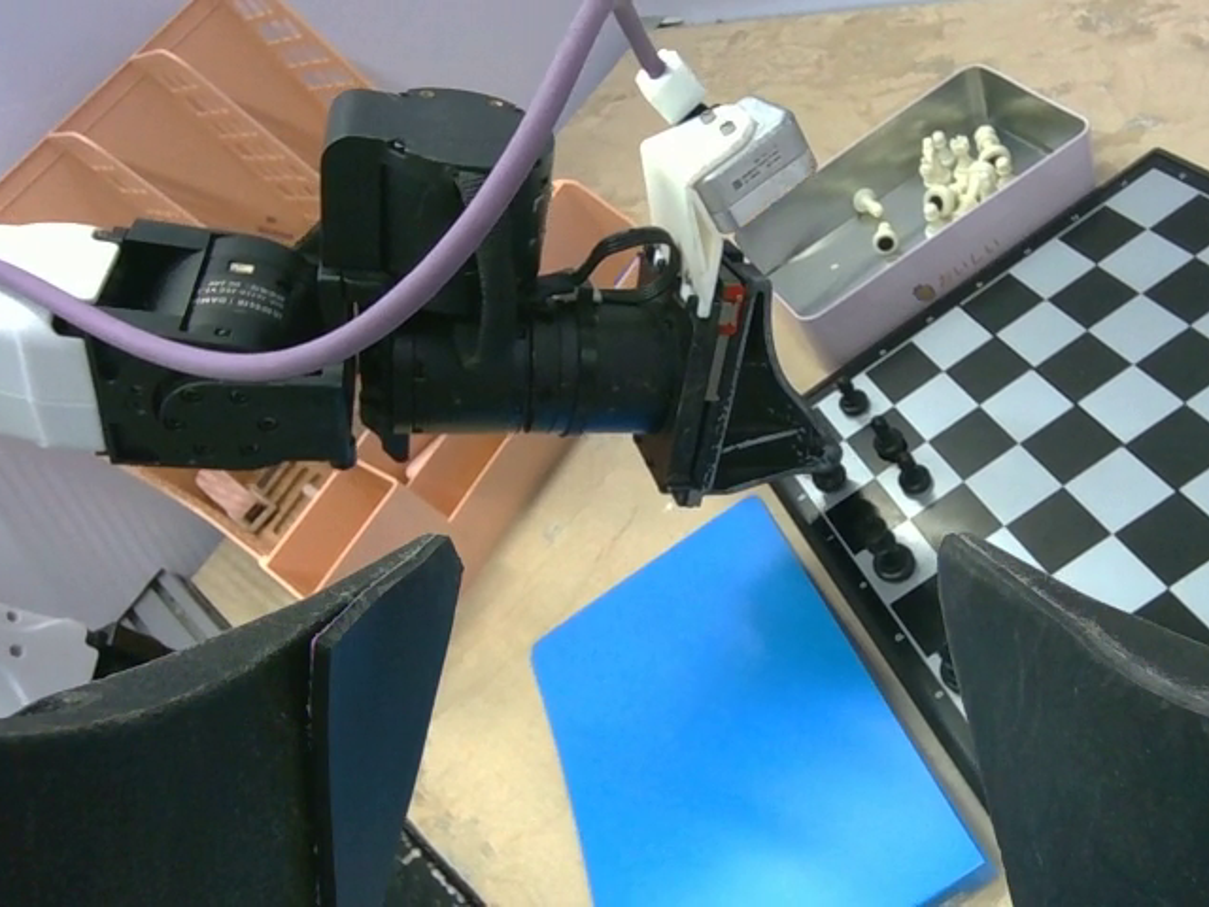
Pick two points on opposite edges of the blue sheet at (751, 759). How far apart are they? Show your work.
Physical size ≈ 15.9 cm
Opposite edges: (586, 863), (874, 683)
Size in the image = √((874 − 586)² + (863 − 683)²) = 340 px
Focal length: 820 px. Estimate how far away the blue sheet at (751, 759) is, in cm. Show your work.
Depth = focal length × physical size ÷ size in the image = 820 × 15.9 ÷ 340 = 38.3 cm
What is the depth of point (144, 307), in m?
0.251
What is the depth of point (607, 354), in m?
0.301
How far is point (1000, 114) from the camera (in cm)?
51.0
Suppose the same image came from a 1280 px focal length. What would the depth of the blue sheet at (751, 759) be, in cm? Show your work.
Depth = focal length × physical size ÷ size in the image = 1280 × 15.9 ÷ 340 = 59.9 cm
